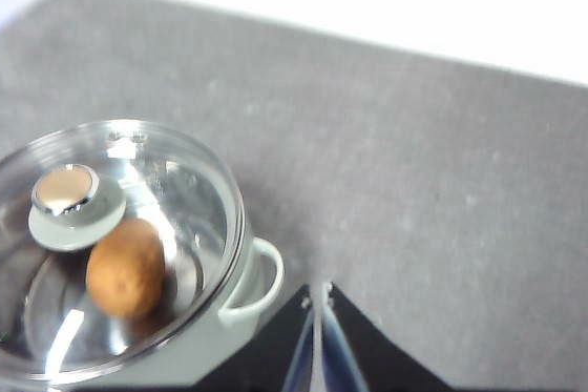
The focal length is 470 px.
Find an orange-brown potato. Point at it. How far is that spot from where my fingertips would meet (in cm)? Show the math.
Where the fingertips would meet: pixel (318, 295), depth ~ 13.4 cm
Orange-brown potato: pixel (126, 267), depth ~ 40.2 cm
Ahead = object depth - fingertip depth = 40.2 - 13.4 = 26.8 cm
Right of the fingertips ~ -16.3 cm
Down from the fingertips ~ 2.7 cm
Total distance = sqrt(ahead**2 + right**2 + down**2) = sqrt(26.8**2 + (-16.3)**2 + 2.7**2) = 31.5 cm
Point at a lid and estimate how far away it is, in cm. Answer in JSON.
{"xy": [175, 180], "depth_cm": 45.7}
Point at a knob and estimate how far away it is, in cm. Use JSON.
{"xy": [71, 205], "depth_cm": 33.1}
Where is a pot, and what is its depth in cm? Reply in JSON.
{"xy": [244, 302], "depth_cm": 37.6}
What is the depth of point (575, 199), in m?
0.570
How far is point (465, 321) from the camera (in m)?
0.477
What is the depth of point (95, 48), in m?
0.788
